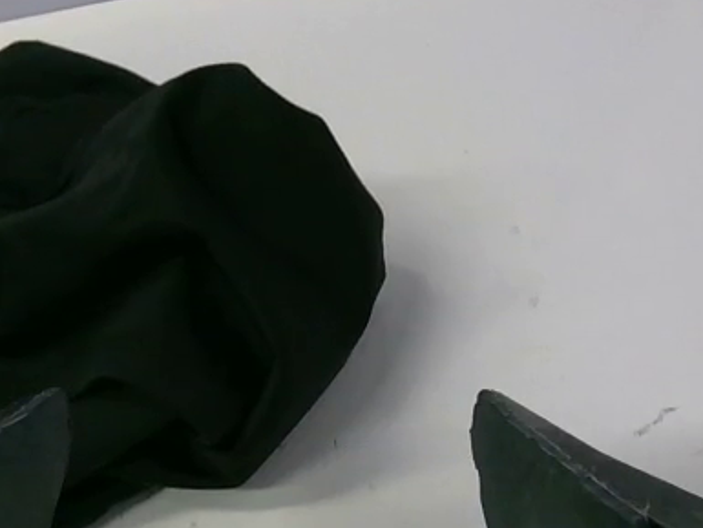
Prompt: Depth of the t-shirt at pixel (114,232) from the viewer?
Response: The t-shirt at pixel (114,232) sits about 20.5 cm away.

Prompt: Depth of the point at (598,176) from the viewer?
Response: The point at (598,176) sits about 33.3 cm away.

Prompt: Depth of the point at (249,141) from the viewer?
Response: The point at (249,141) sits about 21.5 cm away.

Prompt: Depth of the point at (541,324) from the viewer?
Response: The point at (541,324) sits about 28.3 cm away.

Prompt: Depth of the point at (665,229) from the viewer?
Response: The point at (665,229) sits about 31.0 cm away.

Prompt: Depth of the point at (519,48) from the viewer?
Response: The point at (519,48) sits about 40.0 cm away.

